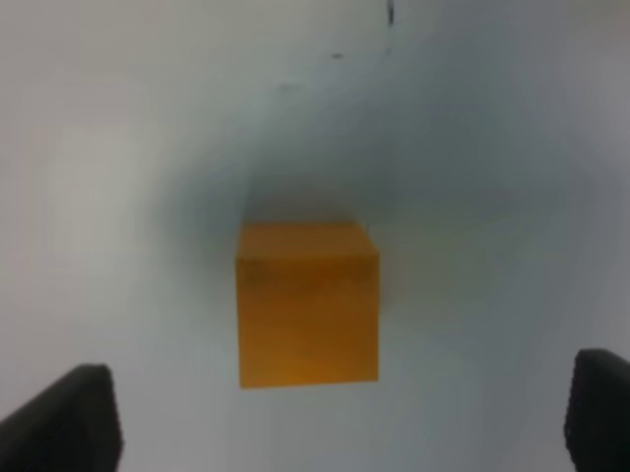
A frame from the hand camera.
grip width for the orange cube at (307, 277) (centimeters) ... 3.8
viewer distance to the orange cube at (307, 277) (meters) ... 0.164
